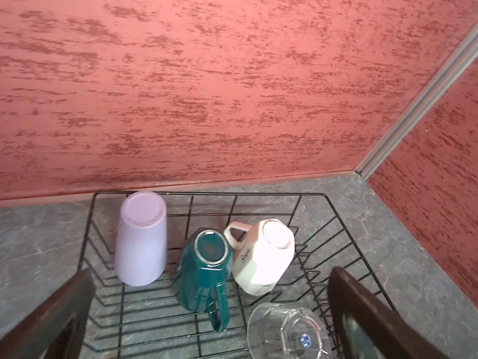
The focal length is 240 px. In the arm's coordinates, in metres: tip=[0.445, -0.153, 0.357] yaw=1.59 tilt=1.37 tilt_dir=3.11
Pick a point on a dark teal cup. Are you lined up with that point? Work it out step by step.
Dark teal cup: at (199, 284)
Where the gripper would land if lowered vertically: below the image
Gap right in the image ≈ 0.043 m
Gap up in the image ≈ 0.101 m
Image right, in the arm's axes = (cos(yaw), sin(yaw)) = (cos(1.59), sin(1.59)) = (-0.019, 1.000)
Image up, in the arm's axes = (-sin(yaw), cos(yaw)) = (-1.000, -0.019)
Move = gap right · image right + gap up · image up = 0.043 · (-0.019, 1.000) + 0.101 · (-1.000, -0.019) = (-0.102, 0.041) m
New position = tip + move = (0.445, -0.153) + (-0.102, 0.041) = (0.343, -0.112) m
Distance to move = √((-0.102)² + 0.041²) = 0.110 m
Lined up (within 0.02 m)? 0.110 ≥ 0.02, so no
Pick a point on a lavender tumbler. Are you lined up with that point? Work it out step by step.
Lavender tumbler: at (140, 257)
Where the gripper would land if lowered vertically: below the image
Gap right in the image ≈ -0.041 m
Gap up in the image ≈ 0.127 m
Image right, in the arm's axes = (cos(yaw), sin(yaw)) = (cos(1.59), sin(1.59)) = (-0.019, 1.000)
Image up, in the arm's axes = (-sin(yaw), cos(yaw)) = (-1.000, -0.019)
Move = gap right · image right + gap up · image up = -0.041 · (-0.019, 1.000) + 0.127 · (-1.000, -0.019) = (-0.126, -0.043) m
New position = tip + move = (0.445, -0.153) + (-0.126, -0.043) = (0.319, -0.196) m
Distance to move = √((-0.126)² + (-0.043)²) = 0.133 m
Lined up (within 0.02 m)? 0.133 ≥ 0.02, so no
